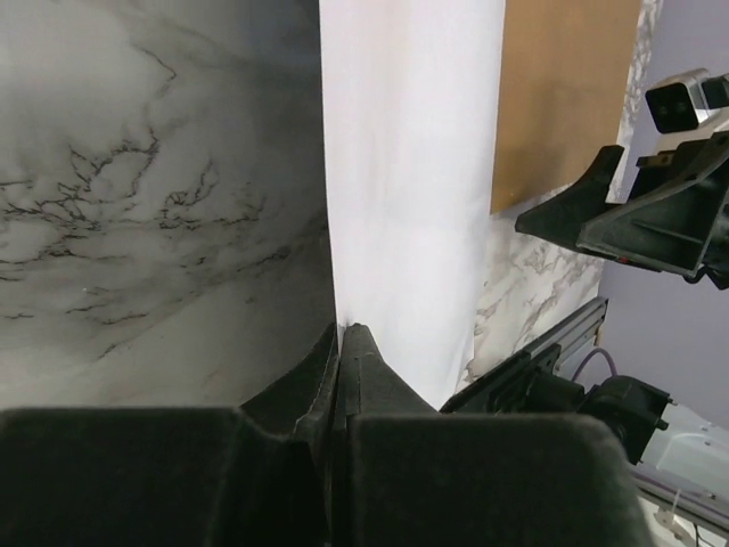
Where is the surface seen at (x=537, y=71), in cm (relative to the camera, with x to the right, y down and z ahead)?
(14.6, -17.8, 38.0)

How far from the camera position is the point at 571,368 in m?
0.72

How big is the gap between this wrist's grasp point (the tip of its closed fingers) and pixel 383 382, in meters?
0.06

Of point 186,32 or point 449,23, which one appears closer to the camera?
point 186,32

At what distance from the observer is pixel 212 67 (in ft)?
0.59

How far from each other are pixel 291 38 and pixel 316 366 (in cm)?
16.5

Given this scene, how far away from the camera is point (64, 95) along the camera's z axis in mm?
146

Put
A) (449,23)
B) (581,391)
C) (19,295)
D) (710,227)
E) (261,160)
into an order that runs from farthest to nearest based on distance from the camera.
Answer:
(581,391), (710,227), (449,23), (261,160), (19,295)

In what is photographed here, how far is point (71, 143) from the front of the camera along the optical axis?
0.15 m

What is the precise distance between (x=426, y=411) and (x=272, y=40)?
7.16 inches

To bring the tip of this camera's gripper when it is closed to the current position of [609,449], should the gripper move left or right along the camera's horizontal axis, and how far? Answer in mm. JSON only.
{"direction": "right", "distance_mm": 25}

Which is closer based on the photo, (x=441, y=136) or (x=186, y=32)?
(x=186, y=32)

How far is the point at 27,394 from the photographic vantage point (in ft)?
0.52

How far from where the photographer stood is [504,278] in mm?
444

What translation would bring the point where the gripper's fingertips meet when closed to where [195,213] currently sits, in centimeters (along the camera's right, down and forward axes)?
(-6.7, -4.7, 4.0)

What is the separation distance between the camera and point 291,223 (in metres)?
0.23

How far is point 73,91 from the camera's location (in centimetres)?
14.7

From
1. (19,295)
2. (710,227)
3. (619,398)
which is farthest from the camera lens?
(619,398)

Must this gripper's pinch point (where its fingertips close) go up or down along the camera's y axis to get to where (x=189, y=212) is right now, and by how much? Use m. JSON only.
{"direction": "up", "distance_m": 0.047}

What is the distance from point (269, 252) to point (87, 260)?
8.2cm

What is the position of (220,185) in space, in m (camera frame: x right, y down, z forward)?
(-0.064, -0.041, 0.195)

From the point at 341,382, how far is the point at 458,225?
245 millimetres

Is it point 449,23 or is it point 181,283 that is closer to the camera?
point 181,283

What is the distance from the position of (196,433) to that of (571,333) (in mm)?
723

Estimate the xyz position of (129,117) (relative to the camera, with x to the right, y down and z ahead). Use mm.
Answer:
(-87, -59, 162)

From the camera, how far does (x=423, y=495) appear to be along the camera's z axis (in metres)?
0.03

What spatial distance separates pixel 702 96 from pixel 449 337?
270mm
